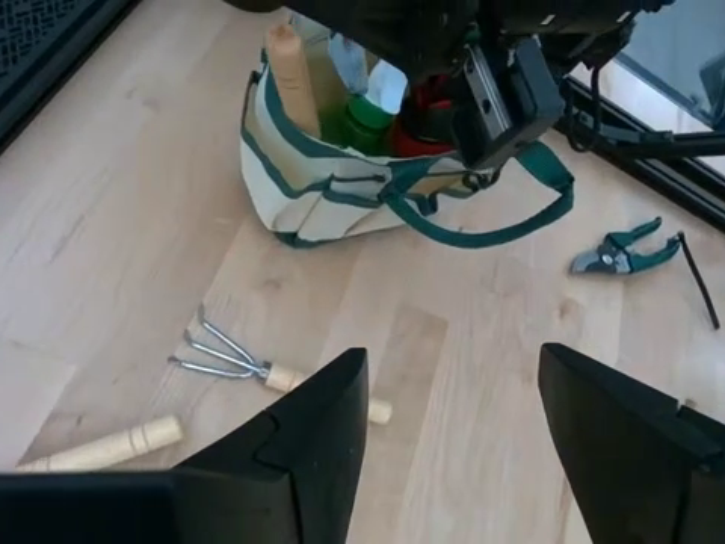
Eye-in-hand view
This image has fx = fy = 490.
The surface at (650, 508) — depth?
Around 63 millimetres.

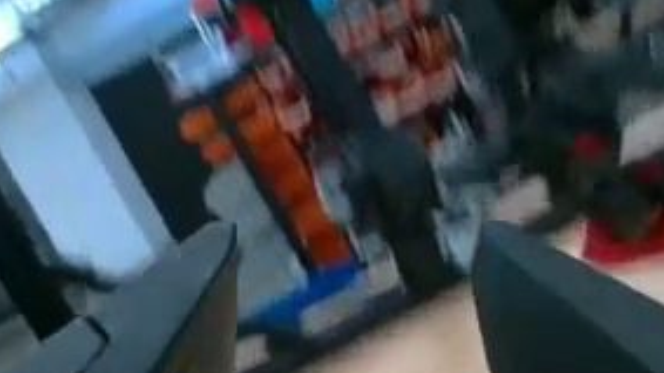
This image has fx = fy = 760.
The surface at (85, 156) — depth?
Around 4970 millimetres.

